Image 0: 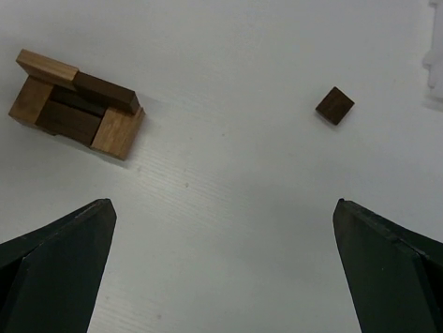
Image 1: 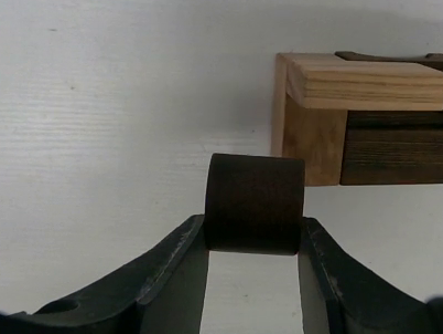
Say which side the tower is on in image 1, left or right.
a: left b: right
b
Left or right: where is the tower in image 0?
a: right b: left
b
